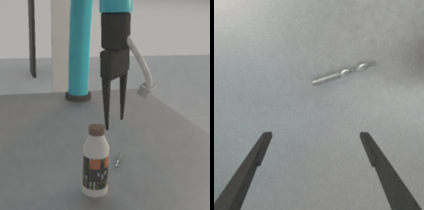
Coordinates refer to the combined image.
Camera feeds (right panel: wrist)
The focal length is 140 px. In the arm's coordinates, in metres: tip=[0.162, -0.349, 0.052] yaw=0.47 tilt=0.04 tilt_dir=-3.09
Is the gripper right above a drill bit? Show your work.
Drill bit: pixel (341, 73)
Spot straight below the gripper: (318, 95)
Offset right in the picture ≈ 0.025 m
Offset up in the picture ≈ 0.028 m
Picture right, in the arm's axes = (cos(yaw), sin(yaw)) = (cos(0.47), sin(0.47)) = (0.892, 0.453)
Picture up, in the arm's axes = (-sin(yaw), cos(yaw)) = (-0.453, 0.892)
Move = offset right × picture right + offset up × picture up = 0.025 × (0.892, 0.453) + 0.028 × (-0.453, 0.892) = (0.010, 0.036) m
Target = tip + move = (0.162, -0.349) + (0.010, 0.036) = (0.172, -0.313) m
Length of the move = √(0.010² + 0.036²) = 0.037 m
Lined up (within 0.02 m)? 0.037 ≥ 0.02, so no
